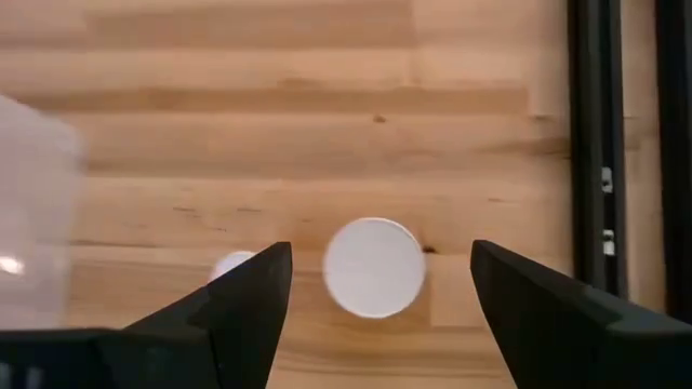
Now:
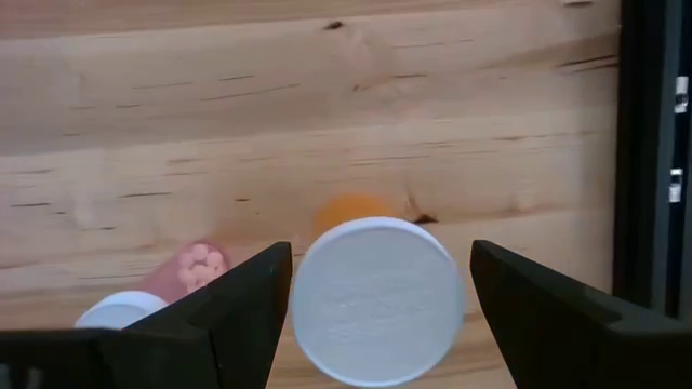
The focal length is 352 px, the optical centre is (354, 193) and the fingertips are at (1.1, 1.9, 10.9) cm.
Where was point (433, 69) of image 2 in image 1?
[441, 150]
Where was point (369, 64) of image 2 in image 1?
[399, 144]
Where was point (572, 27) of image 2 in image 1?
[536, 131]
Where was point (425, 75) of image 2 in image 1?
[436, 154]
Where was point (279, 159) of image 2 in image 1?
[334, 197]
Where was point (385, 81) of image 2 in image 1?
[409, 156]
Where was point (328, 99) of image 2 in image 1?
[371, 163]
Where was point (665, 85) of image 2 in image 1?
[595, 173]
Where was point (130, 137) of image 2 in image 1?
[242, 173]
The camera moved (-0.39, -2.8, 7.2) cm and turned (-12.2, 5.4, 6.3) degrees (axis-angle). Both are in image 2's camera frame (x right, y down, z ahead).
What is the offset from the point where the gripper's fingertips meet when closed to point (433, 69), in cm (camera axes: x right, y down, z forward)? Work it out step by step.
Match in image 1: (441, 150)
Lens distortion: small
Without the rotation = (441, 150) rotated by (12.2, -5.4, -6.3) degrees = (400, 64)
Disparity in x = 400 − 433 = -33 px
Pixels from centre = 400 − 354 = 46 px
Depth = (focal length × move right − pixels from centre × move ahead) / disparity = (352 × (-0.39) − 46 × 7.2) / (-33) = (-137.28 − 331.2) / (-33) = -468.48 / (-33) = 14.2 cm
Right of the camera = (x − centre x) × depth / focal length = (433 − 354) × 14.2 / 352 = 3.2 cm
Down from the camera = (y − centre y) × depth / focal length = (69 − 193) × 14.2 / 352 = -5.0 cm
Offset = (right, down, depth) − fingertips = (3.2, -5.0, 14.2) − (1.1, 1.9, 10.9) = (2.1, -6.9, 3.3) cm
Would closing now pinch that exact spot? no
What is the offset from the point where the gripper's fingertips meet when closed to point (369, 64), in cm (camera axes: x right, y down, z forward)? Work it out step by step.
Match in image 1: (399, 144)
Lens distortion: small, but the shift is too small to rely on once the turn is undone
Depth ≈ 14.6 cm
Right of the camera = (x − centre x) × depth / focal length = (369 − 354) × 14.6 / 352 = 0.6 cm
Down from the camera = (y − centre y) × depth / focal length = (64 − 193) × 14.6 / 352 = -5.4 cm
Offset = (right, down, depth) − fingertips = (0.6, -5.4, 14.6) − (1.1, 1.9, 10.9) = (-0.5, -7.3, 3.7) cm
Would closing now pinch that exact spot? no
